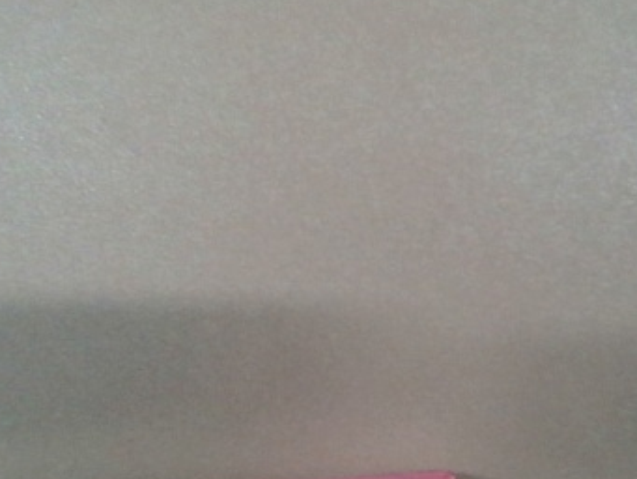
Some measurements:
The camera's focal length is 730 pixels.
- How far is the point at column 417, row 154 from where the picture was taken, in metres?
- 0.165 metres.
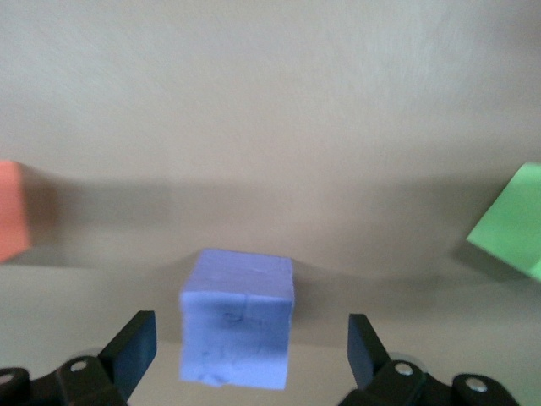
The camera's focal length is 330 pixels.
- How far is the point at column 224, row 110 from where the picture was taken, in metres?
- 0.204 metres.
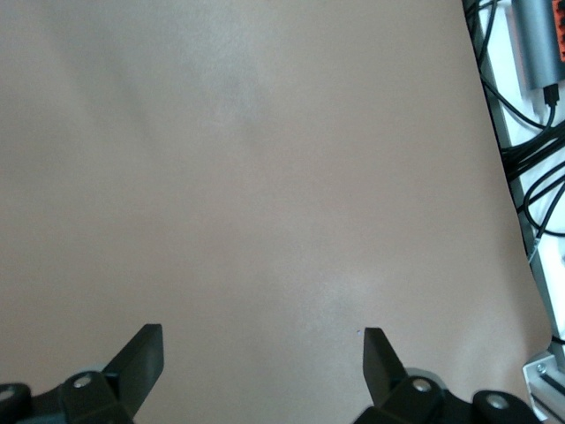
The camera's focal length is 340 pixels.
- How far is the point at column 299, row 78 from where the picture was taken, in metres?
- 0.337 metres.
